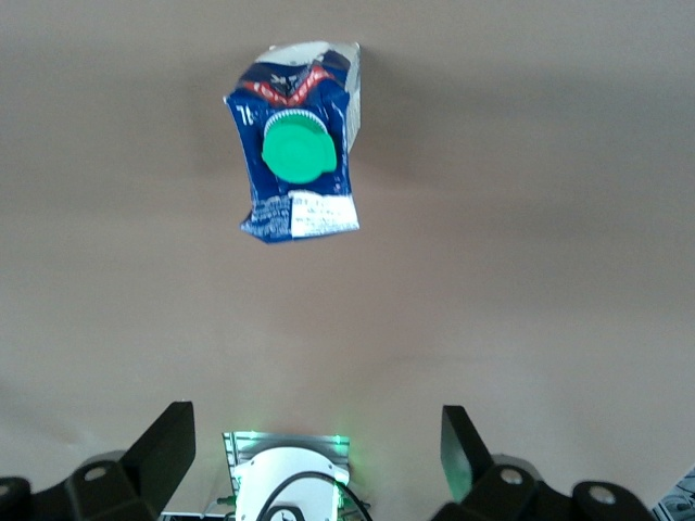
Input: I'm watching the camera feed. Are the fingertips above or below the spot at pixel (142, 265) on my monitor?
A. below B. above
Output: A
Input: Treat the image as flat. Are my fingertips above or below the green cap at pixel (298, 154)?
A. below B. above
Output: A
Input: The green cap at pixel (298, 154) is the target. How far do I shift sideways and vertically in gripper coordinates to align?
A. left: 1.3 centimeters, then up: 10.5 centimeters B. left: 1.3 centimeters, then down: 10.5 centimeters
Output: A
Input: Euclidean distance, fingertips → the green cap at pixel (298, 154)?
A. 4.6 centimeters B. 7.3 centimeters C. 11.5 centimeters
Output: C
